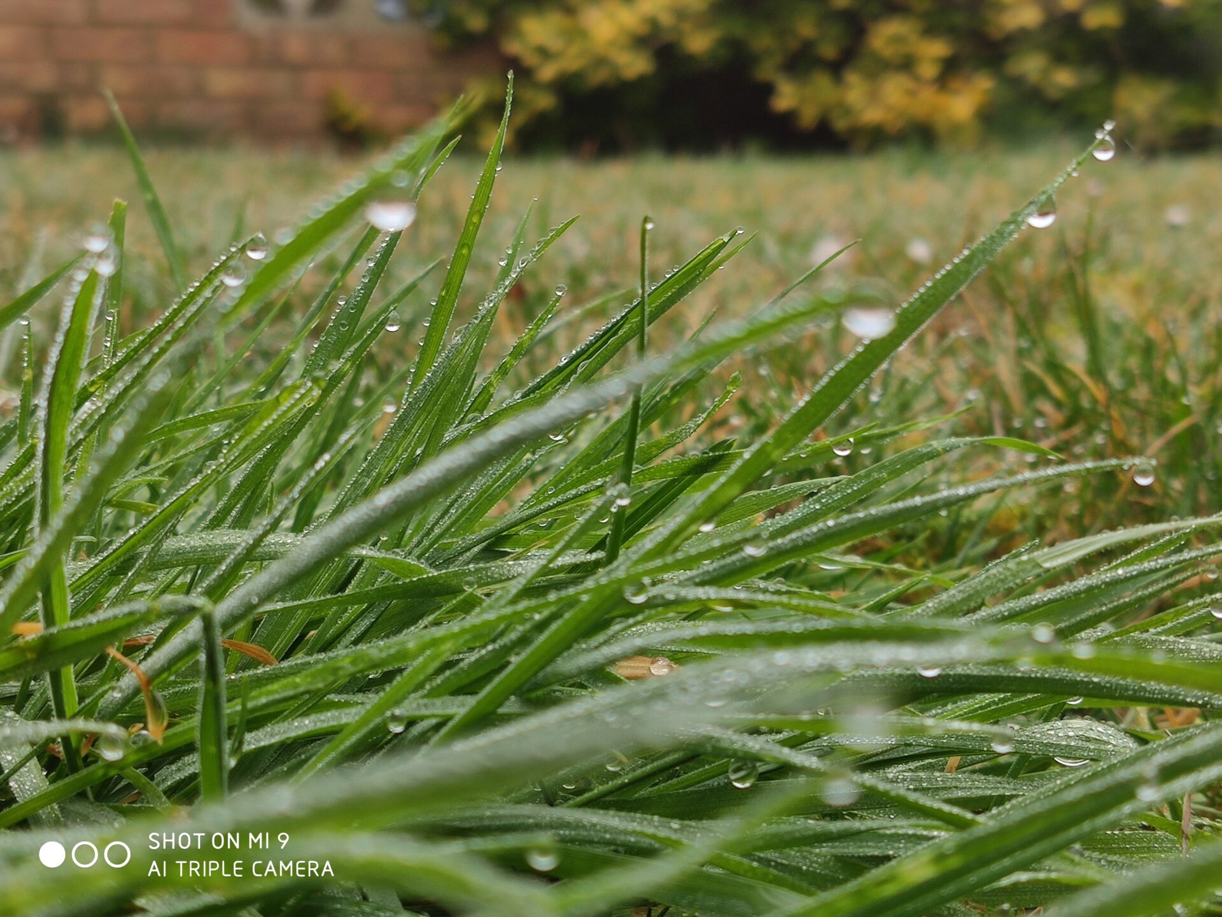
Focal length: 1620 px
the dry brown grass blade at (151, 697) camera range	0.285 m
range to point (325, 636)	0.335 m
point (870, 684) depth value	0.299 m
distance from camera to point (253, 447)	0.333 m
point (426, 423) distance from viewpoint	0.356 m
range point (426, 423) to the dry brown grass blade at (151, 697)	0.095 m
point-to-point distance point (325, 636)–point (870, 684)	0.113 m
